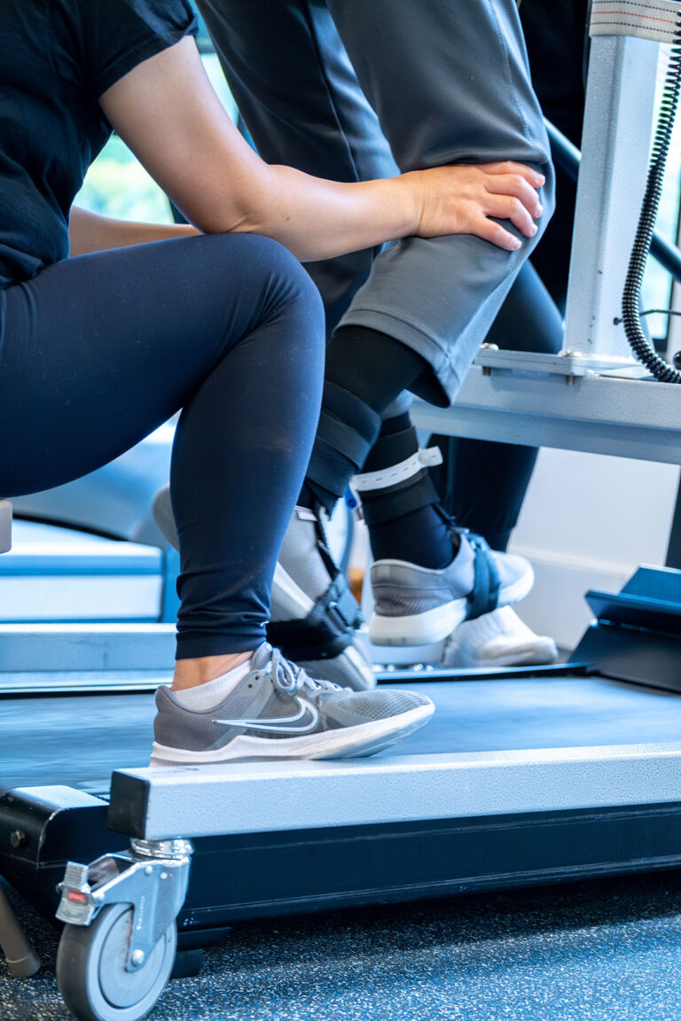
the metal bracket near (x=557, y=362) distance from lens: 221 cm
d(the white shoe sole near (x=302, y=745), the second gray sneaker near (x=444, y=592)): 60 cm
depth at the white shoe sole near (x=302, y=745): 164 cm
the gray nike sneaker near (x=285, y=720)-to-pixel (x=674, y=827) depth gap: 25 cm
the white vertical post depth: 221 cm
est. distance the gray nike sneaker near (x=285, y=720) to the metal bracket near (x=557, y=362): 74 cm
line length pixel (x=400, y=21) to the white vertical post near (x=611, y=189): 45 cm
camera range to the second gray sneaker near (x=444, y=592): 221 cm
